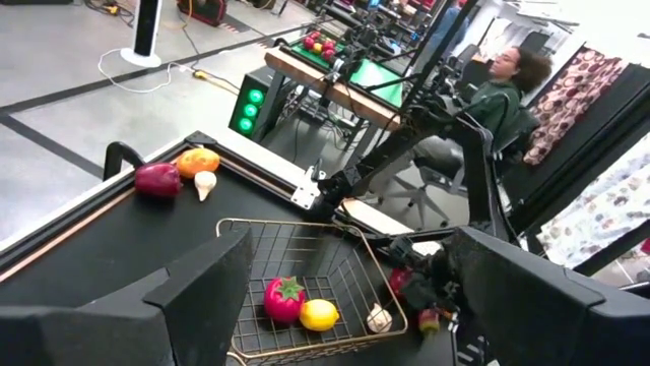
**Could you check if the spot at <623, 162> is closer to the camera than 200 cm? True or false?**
False

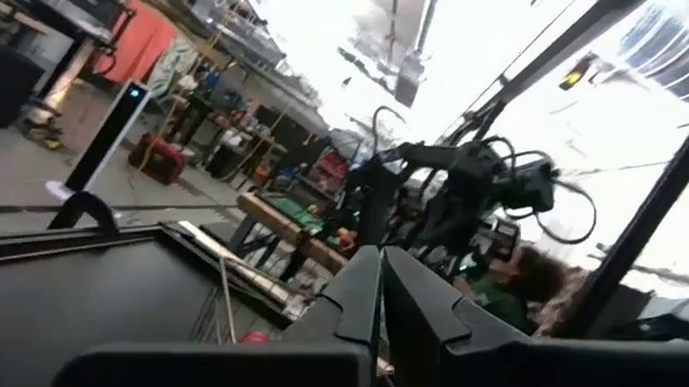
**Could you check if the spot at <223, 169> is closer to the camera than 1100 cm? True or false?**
True

